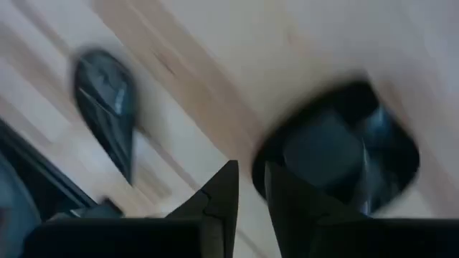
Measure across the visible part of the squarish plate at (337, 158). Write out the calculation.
Actual size ≈ 7.5 cm
Edge pixels: (295, 113), (373, 213)
Size in the image = √((373 - 295)² + (213 - 113)²) = 127 px
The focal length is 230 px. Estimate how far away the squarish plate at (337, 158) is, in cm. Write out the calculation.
Depth = focal length × actual size / size in the image = 230 × 7.5 / 127 = 13.6 cm
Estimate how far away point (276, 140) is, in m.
0.152
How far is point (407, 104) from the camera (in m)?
0.131
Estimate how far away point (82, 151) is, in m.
0.201
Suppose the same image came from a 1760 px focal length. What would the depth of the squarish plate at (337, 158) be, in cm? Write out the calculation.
Depth = focal length × actual size / size in the image = 1760 × 7.5 / 127 = 103.9 cm
